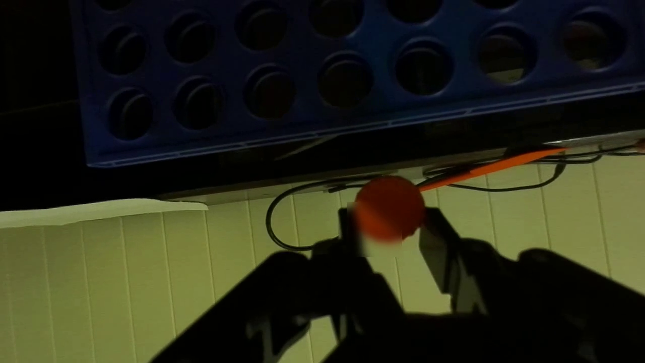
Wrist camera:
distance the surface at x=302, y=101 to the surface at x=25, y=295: 33.1 inches
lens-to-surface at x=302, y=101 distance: 6.5 inches
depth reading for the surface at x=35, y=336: 28.4 inches
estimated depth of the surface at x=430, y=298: 24.1 inches
